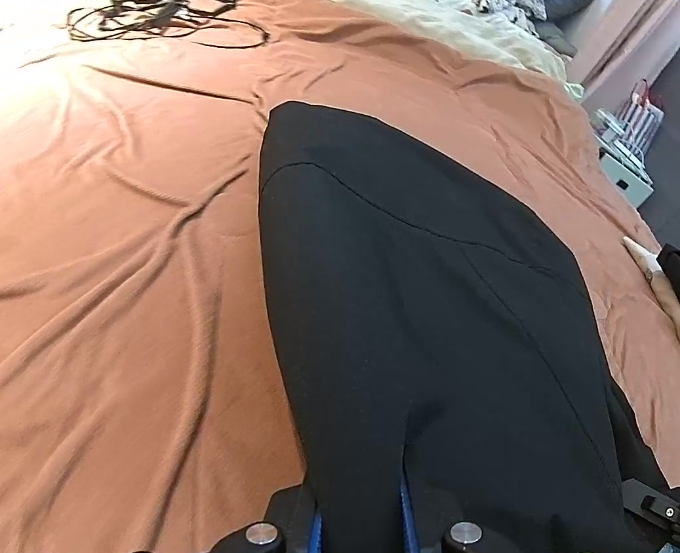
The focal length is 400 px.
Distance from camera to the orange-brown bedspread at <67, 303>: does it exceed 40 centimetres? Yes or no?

No.

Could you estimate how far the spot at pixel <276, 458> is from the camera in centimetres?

I'd estimate 18.1 centimetres.

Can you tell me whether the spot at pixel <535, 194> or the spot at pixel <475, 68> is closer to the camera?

Pretty sure it's the spot at pixel <535, 194>.

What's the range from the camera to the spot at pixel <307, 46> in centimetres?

I'd say 65.0 centimetres.

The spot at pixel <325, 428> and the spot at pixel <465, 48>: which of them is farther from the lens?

The spot at pixel <465, 48> is further.

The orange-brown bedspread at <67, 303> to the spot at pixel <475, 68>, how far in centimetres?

They're about 86.7 centimetres apart.

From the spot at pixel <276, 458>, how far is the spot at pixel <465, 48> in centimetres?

I get 103.2 centimetres.

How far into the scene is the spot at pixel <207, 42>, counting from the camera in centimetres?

54.8 centimetres from the camera.

